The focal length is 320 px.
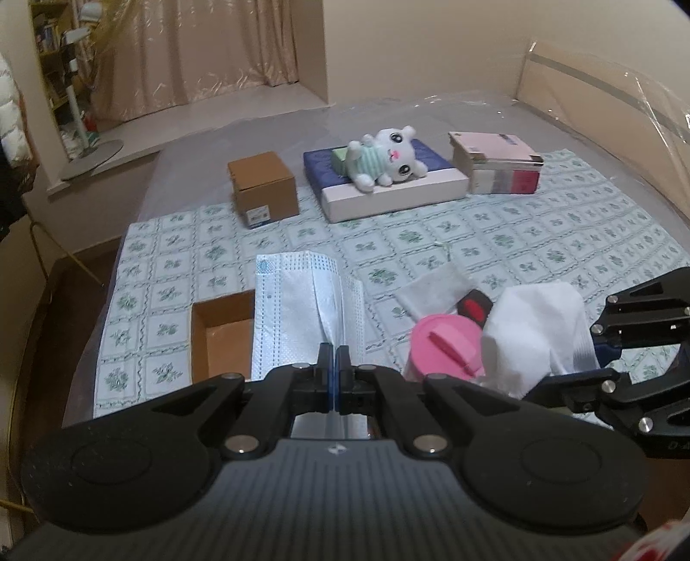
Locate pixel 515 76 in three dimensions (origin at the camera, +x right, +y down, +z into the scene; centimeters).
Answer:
(110.6, -121.1, 147.5)

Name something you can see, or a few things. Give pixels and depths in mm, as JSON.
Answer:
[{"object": "patterned bedspread", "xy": [518, 242], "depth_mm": 638}, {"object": "blue face mask", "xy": [302, 302], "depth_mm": 172}, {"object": "flat navy-and-white box", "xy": [388, 194], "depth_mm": 695}]

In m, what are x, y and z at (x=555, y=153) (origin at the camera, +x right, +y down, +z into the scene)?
(0.884, -0.480, 1.009)

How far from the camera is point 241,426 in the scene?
0.213 feet

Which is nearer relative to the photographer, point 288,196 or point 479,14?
point 288,196

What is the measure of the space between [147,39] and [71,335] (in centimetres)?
176.5

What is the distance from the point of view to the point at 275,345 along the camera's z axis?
0.160 meters

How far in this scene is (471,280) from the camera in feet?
1.876

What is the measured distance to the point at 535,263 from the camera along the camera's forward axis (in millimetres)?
593

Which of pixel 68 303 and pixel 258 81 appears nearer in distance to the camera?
pixel 68 303

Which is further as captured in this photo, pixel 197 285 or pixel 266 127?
pixel 266 127

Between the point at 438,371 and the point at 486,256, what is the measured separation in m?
0.387

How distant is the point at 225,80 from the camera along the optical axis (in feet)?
5.696

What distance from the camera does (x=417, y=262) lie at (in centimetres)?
60.9

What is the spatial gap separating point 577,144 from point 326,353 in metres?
1.665

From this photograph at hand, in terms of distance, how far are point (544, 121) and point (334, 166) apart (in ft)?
4.465

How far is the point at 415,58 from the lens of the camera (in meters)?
1.295

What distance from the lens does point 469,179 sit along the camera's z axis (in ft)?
2.551
